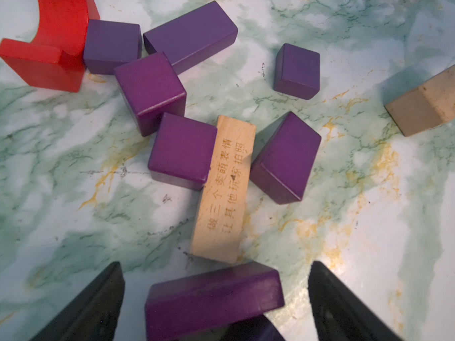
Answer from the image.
Q1. To carry the purple cube at <281, 166> over to the purple bar at <195, 36>, should the arm head toward the left side of the frame?
A1. yes

Q2. Suppose the purple bar at <195, 36> gets packed so it sits right over the purple cube at <281, 166>. In the photo, does the purple bar at <195, 36> move right or left?
A2. right

